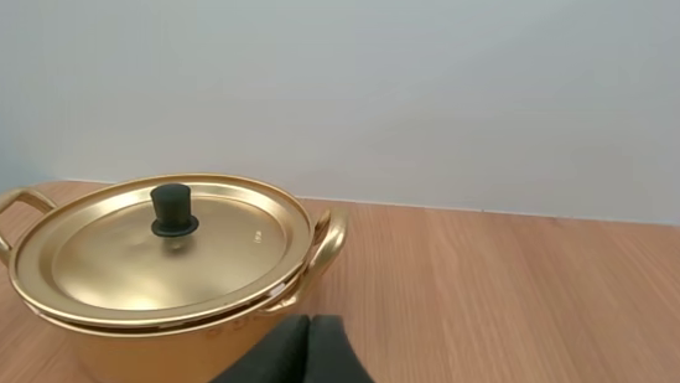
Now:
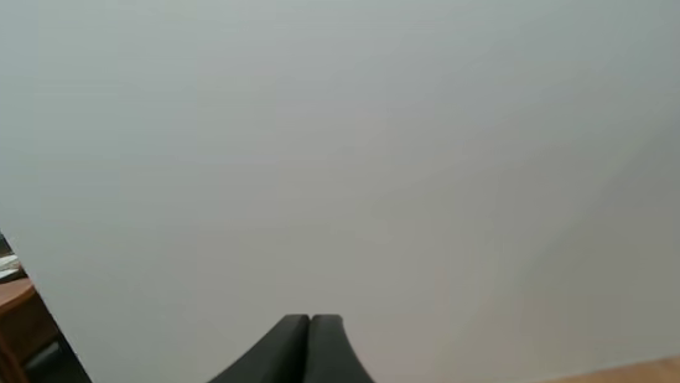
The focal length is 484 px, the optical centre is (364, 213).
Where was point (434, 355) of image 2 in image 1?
[322, 142]
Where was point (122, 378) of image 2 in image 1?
out of view
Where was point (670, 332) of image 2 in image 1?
[568, 191]
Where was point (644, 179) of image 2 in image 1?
[615, 4]
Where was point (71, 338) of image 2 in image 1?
out of view
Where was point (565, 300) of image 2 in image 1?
[482, 122]
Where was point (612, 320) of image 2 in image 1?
[519, 160]
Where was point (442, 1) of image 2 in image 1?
out of view
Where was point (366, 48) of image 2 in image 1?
out of view
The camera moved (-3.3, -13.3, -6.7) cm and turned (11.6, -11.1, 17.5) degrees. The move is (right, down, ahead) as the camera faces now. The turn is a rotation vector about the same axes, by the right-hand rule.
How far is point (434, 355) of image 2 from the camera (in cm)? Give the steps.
Match in image 1: (322, 142)
Lens distortion: small
With the camera's turn undone = (322, 142) rotated by (-11.6, 11.1, -17.5) degrees = (410, 241)
Shift in y = 241 - 355 = -114 px
Pixels from centre = 241 - 213 = 28 px
Depth = (focal length * move down - pixels from centre * move ahead) / shift = (484 * (-13.3) - 28 * (-6.7)) / (-114) = (-6437.2 - (-187.6)) / (-114) = -6249.6 / (-114) = 54.8 cm
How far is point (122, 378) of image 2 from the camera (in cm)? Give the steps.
Match in image 1: out of view, so can't triangulate
Depth: about 58.3 cm
